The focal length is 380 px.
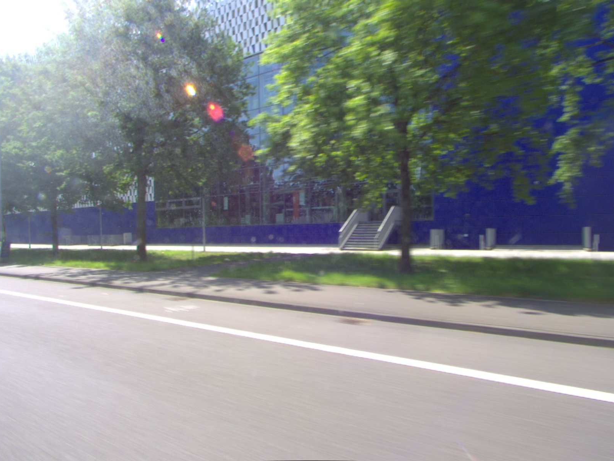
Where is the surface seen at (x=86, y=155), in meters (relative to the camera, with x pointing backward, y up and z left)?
(-23.29, 4.44, 13.51)

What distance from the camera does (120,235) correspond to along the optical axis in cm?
4717

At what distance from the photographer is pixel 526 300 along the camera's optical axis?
7.89 m

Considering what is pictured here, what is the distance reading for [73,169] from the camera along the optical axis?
22.5 metres

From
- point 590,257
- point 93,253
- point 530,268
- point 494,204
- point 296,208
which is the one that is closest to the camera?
point 530,268

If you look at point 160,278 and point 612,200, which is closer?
point 160,278

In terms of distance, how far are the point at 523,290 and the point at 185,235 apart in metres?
36.9

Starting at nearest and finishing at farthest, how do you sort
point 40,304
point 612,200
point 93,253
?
point 40,304 → point 612,200 → point 93,253

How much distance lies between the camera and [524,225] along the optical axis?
23473 mm

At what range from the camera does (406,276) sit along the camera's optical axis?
1183 cm

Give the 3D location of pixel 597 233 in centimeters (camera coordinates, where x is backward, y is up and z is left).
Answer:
(-2149, -16, -1667)

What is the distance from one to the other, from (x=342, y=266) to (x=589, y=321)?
393 inches

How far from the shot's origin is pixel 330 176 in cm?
1488

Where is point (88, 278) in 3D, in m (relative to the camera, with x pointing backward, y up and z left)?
(-13.40, -1.63, 7.75)

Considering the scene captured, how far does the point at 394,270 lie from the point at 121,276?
10013 mm

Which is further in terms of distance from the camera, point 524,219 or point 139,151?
point 524,219

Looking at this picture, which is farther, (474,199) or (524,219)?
(474,199)

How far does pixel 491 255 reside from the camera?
19.2 metres

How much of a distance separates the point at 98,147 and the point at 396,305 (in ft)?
67.3

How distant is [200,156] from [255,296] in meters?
13.1

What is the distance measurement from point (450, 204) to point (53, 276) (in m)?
22.9

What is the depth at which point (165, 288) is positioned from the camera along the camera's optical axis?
10.7m

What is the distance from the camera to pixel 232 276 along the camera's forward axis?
41.6 ft
